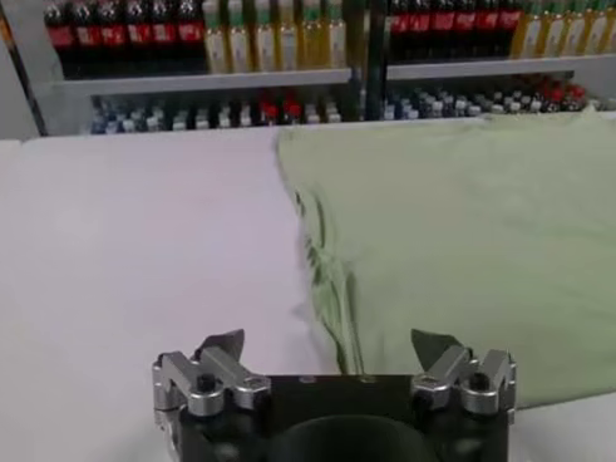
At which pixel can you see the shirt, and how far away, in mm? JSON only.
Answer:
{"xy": [504, 237], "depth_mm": 389}

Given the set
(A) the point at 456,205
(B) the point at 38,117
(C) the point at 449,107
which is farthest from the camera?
(C) the point at 449,107

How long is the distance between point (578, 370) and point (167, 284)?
30.5cm

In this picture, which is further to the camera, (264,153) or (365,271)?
(264,153)

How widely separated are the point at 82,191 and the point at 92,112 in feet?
3.704

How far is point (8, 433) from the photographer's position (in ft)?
0.768

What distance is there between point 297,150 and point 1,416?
0.423 m

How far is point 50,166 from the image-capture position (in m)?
0.528

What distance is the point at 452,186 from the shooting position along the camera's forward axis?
0.475 metres

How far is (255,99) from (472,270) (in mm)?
1271

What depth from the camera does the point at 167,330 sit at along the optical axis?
299 millimetres

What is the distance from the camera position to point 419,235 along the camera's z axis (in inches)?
15.51

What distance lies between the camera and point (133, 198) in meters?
0.457

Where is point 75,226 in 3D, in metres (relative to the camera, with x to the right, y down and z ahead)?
(-0.234, -0.004, 0.413)

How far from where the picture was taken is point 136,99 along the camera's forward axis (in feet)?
4.809

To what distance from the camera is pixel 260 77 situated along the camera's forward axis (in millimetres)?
1245

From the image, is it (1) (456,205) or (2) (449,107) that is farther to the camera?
(2) (449,107)

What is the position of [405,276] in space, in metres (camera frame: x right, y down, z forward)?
(0.081, 0.038, 0.344)
